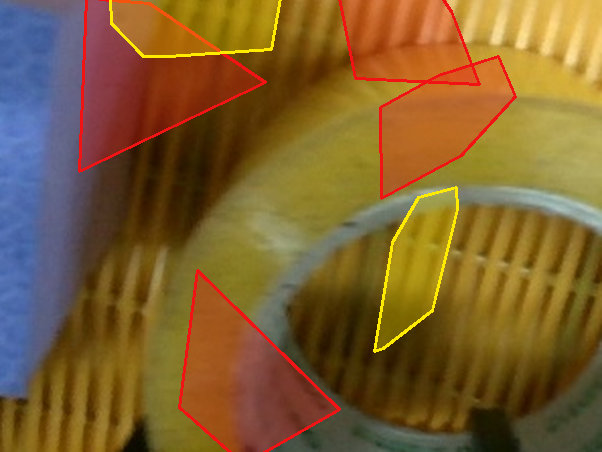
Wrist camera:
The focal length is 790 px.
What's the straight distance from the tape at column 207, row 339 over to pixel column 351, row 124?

About 4.0 cm

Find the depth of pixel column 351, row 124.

About 10.8 cm

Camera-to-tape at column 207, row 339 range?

About 12.2 cm

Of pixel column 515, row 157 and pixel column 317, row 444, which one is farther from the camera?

Pixel column 317, row 444

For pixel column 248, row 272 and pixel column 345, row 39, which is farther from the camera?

Pixel column 345, row 39

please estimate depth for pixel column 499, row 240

About 16.9 cm

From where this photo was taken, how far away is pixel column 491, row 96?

About 10.6 cm

